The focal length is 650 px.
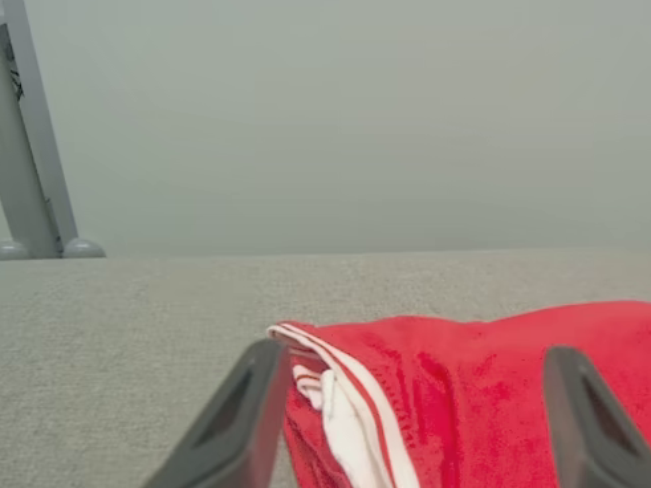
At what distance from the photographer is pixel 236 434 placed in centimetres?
8.7

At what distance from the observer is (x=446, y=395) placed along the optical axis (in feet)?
0.76

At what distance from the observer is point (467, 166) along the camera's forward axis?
0.66 m

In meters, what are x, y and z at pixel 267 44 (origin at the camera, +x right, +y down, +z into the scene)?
(-0.050, -0.174, 0.611)

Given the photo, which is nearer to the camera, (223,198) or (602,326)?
(602,326)

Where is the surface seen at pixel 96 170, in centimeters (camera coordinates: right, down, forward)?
(-21.6, -6.8, 66.8)

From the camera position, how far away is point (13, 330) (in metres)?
0.32

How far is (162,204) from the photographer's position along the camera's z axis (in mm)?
683

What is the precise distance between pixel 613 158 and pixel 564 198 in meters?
0.06

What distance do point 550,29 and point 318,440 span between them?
19.82 inches

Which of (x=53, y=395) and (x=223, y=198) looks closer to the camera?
(x=53, y=395)

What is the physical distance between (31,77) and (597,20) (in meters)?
0.51

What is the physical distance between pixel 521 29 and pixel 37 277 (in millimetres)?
451

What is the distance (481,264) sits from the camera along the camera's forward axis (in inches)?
15.81

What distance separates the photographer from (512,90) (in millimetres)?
622

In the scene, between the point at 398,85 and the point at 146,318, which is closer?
the point at 146,318

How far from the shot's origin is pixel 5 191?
0.68 m

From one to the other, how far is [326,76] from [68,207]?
0.29 m

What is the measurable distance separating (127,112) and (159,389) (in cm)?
42.3

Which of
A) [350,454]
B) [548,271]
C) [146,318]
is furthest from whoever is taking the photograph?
[548,271]

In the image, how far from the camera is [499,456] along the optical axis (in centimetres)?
20.5

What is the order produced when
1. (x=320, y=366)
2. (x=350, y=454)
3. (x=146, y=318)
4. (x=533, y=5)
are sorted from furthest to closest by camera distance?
(x=533, y=5)
(x=146, y=318)
(x=320, y=366)
(x=350, y=454)

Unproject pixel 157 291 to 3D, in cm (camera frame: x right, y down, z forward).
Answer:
(-8.9, 2.6, 36.4)
